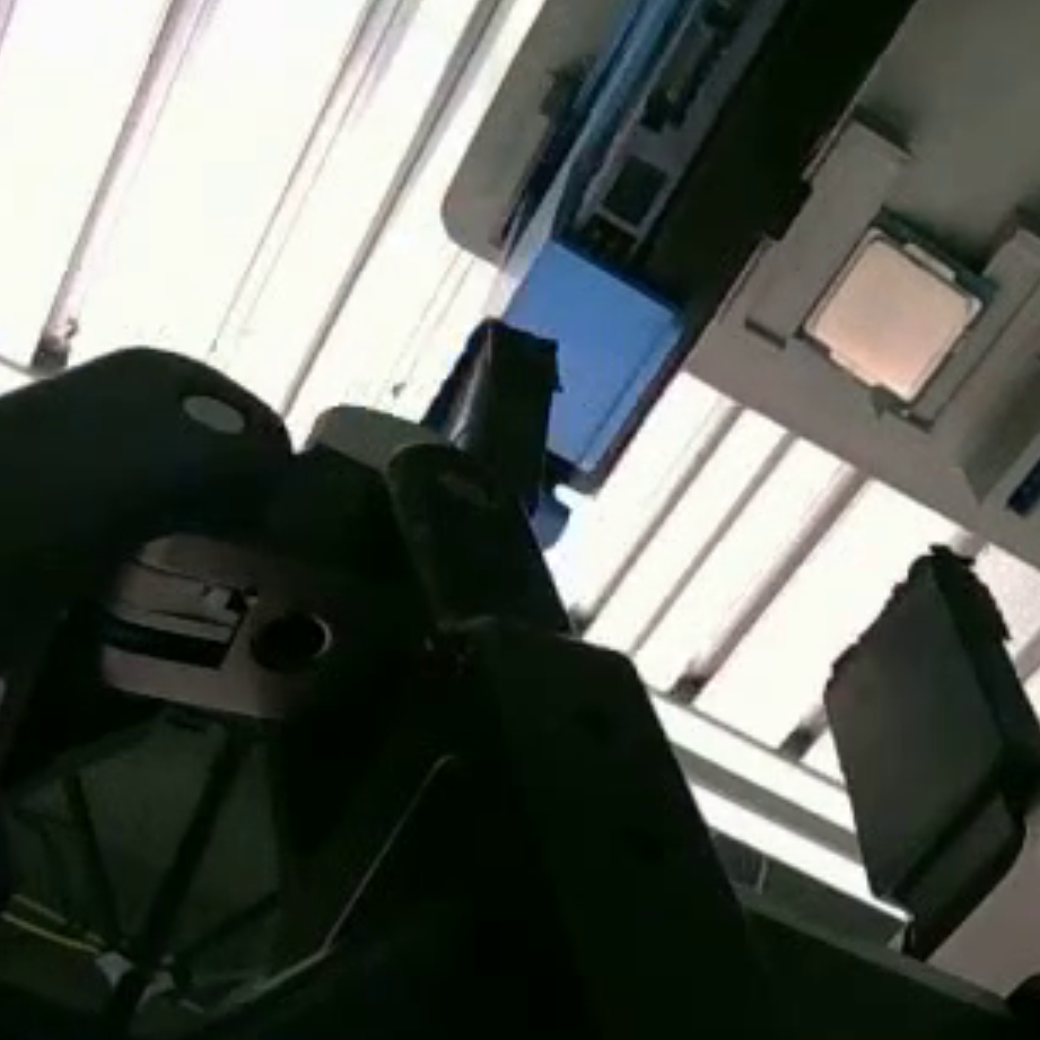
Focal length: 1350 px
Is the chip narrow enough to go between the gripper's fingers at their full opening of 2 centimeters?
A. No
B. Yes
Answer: A
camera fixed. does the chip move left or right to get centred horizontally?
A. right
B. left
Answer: B
